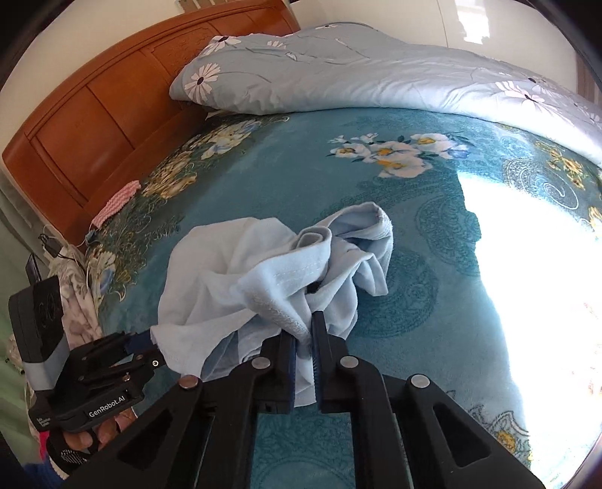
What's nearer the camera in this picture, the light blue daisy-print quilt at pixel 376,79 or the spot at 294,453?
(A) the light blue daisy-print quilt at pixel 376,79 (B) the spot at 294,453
(B)
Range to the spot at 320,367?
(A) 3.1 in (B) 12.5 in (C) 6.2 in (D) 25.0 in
(A)
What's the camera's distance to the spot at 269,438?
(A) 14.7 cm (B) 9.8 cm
(A)
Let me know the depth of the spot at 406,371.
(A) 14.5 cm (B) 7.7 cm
(A)
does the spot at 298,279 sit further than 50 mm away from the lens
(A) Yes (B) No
(A)
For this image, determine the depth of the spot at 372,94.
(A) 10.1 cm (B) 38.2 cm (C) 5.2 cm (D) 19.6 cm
(B)
